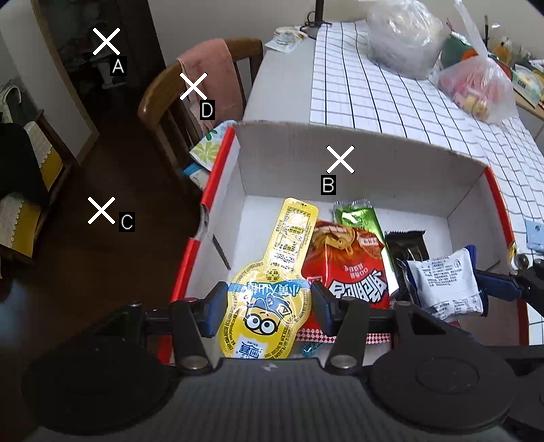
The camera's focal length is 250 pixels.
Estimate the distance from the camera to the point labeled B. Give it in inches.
~9.6 inches

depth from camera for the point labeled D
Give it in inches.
~22.0 inches

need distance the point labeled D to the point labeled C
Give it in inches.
~41.0 inches

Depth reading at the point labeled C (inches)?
~48.1 inches

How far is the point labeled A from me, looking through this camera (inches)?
~66.3 inches

